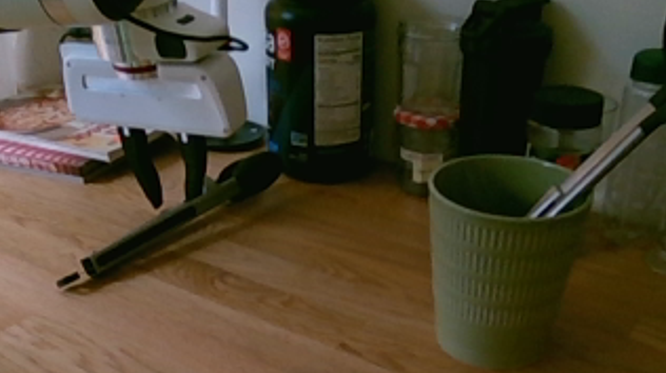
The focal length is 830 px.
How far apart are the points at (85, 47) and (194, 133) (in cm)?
14.3
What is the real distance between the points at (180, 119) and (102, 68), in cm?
9.5
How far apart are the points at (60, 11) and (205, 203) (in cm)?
26.9
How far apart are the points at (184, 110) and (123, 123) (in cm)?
8.3
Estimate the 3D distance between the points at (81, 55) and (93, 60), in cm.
1.6
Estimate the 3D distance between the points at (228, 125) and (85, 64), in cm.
16.6
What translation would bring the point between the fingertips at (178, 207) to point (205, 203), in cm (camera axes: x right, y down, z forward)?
3.2, -0.2, -1.8
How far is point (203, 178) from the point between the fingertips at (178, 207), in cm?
5.8
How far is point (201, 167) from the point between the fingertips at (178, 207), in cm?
7.0
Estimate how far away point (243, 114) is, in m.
0.81
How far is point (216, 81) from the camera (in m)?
0.77
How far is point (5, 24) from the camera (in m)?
0.69
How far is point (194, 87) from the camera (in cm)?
78.5
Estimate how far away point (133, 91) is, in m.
0.82
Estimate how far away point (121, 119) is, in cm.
84.5
